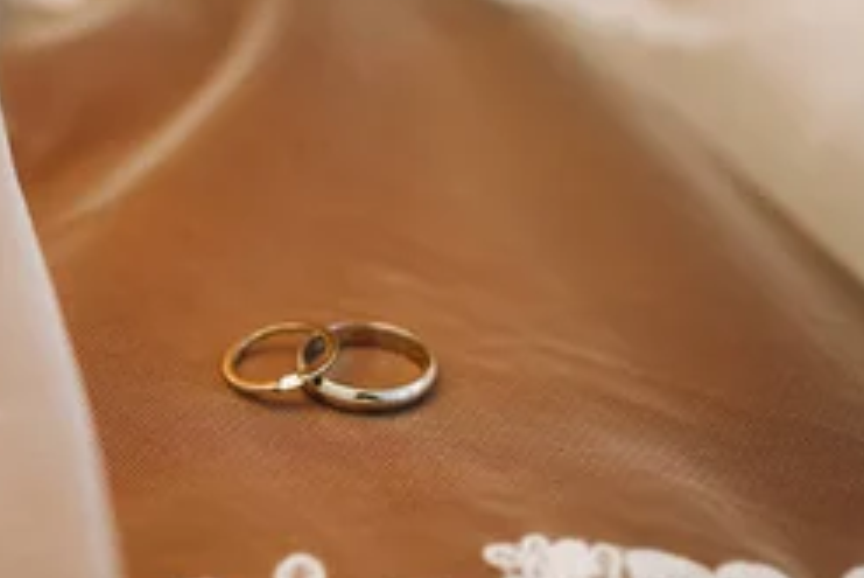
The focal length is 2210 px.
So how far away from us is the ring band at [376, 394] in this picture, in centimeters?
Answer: 35.0 centimeters
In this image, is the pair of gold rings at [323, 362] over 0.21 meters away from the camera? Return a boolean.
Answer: True
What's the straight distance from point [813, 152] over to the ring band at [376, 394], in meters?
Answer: 0.134 meters
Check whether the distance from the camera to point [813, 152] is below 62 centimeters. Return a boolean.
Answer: True
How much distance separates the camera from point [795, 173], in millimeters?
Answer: 437 millimeters
